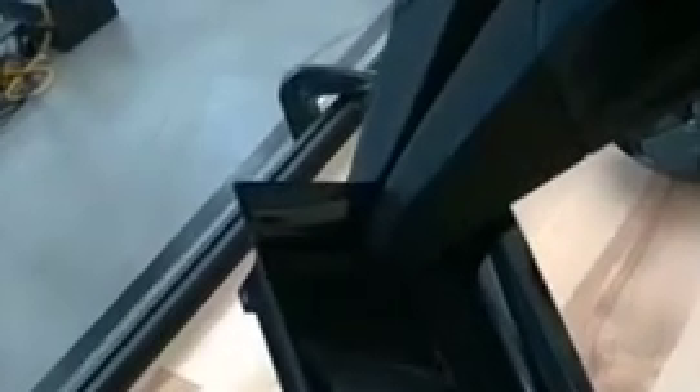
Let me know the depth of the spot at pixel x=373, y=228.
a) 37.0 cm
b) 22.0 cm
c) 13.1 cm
c
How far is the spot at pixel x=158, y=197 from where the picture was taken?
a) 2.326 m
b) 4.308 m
a
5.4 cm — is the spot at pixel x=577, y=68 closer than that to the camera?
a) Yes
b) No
b
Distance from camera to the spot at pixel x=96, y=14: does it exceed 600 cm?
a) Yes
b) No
b
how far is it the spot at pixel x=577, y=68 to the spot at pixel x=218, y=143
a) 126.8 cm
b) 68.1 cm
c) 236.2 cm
c
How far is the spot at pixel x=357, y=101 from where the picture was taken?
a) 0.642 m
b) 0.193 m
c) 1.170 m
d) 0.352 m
a
